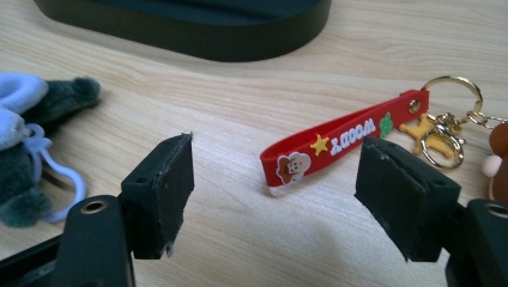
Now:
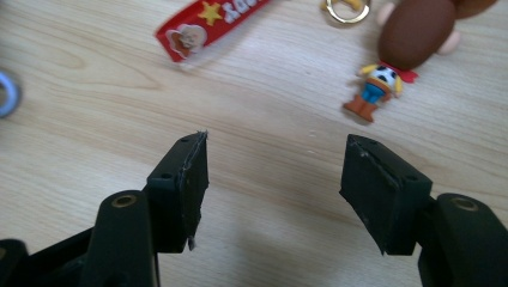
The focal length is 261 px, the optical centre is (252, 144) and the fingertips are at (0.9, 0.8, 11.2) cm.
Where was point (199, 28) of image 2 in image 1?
[307, 156]
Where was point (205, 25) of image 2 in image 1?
[312, 155]
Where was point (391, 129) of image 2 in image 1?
out of view
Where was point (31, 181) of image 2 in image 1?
out of view
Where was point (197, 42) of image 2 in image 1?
[300, 169]
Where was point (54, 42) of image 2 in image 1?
[138, 151]
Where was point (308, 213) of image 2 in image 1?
out of view
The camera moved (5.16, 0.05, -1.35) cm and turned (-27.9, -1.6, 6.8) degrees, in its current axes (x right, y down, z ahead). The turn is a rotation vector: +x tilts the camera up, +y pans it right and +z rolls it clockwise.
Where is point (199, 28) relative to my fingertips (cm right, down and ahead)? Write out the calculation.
Same point in image 1: (307, 156)
Lens distortion: small
Corrected for the turn = (307, 156) rotated by (27.9, 1.6, -6.8) degrees = (314, 12)
Shift in x = 314 - 199 = 115 px
Pixels from centre = 314 - 252 = 62 px
Depth = (focal length * move right - pixels from centre * move ahead) / shift = (261 * 5.16 - 62 * (-1.35)) / 115 = (1346.76 - (-83.7)) / 115 = 1430.46 / 115 = 12.4 cm
Right of the camera = (x - centre x) * depth / focal length = (199 - 252) * 12.4 / 261 = -2.5 cm
Down from the camera = (y - centre y) * depth / focal length = (28 - 144) * 12.4 / 261 = -5.5 cm
From the fingertips = (right, down, depth) - fingertips = (-2.5, -5.5, 12.4) - (0.9, 0.8, 11.2) = (-3.4, -6.3, 1.2) cm
Between the fingers? no
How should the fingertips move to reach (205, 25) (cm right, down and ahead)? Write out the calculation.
Same point in image 1: (312, 155)
Lens distortion: small
Corrected for the turn = (312, 155) rotated by (27.9, 1.6, -6.8) degrees = (320, 10)
Shift in x = 320 - 205 = 115 px
Pixels from centre = 320 - 252 = 68 px
Depth = (focal length * move right - pixels from centre * move ahead) / shift = (261 * 5.16 - 68 * (-1.35)) / 115 = (1346.76 - (-91.8)) / 115 = 1438.56 / 115 = 12.5 cm
Right of the camera = (x - centre x) * depth / focal length = (205 - 252) * 12.5 / 261 = -2.3 cm
Down from the camera = (y - centre y) * depth / focal length = (25 - 144) * 12.5 / 261 = -5.7 cm
From the fingertips = (right, down, depth) - fingertips = (-2.3, -5.7, 12.5) - (0.9, 0.8, 11.2) = (-3.2, -6.5, 1.3) cm
Between the fingers? no
